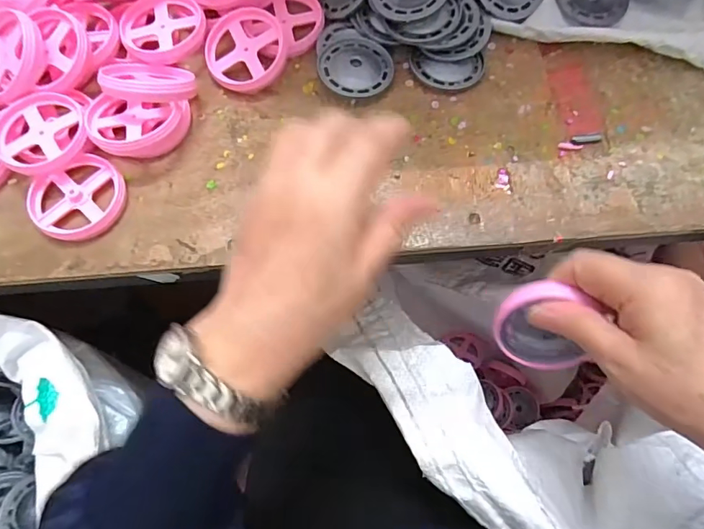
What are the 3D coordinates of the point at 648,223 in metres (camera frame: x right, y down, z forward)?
(0.200, -0.027, 0.313)

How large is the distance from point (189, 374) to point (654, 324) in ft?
0.729

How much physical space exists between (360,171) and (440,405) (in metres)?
0.209

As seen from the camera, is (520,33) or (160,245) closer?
(160,245)

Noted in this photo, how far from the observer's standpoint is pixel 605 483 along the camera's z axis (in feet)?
1.204

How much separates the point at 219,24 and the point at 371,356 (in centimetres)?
28.9

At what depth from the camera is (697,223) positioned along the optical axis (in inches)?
12.31

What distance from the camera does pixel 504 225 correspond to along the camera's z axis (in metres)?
0.319

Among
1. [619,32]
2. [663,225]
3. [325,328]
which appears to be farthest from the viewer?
[619,32]

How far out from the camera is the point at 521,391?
0.697 meters

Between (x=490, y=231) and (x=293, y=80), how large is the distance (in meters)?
0.195

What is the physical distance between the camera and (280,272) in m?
0.208

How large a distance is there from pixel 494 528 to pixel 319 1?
16.51 inches

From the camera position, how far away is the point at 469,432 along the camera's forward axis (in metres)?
0.325

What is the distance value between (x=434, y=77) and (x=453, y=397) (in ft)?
0.801

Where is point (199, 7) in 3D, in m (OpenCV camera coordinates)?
(-0.118, -0.198, 0.373)

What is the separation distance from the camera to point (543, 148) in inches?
13.38

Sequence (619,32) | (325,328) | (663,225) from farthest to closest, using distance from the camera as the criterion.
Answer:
(619,32) → (663,225) → (325,328)

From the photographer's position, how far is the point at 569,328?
0.260m

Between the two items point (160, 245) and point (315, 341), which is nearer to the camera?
point (315, 341)

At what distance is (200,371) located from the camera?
209mm

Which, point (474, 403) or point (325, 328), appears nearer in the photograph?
point (325, 328)

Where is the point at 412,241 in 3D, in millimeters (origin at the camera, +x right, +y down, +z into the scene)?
(42, -15, 317)
